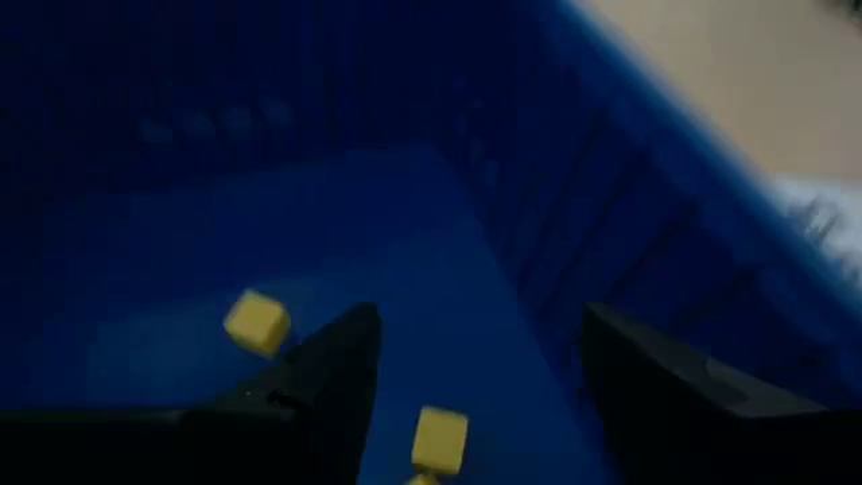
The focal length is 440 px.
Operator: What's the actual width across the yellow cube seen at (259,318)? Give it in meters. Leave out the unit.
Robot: 0.041
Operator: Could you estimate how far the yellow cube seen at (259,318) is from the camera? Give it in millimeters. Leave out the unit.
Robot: 305
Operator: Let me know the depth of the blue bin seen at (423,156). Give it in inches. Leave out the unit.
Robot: 17.5
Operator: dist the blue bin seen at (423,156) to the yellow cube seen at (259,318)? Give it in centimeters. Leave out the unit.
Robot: 22.6
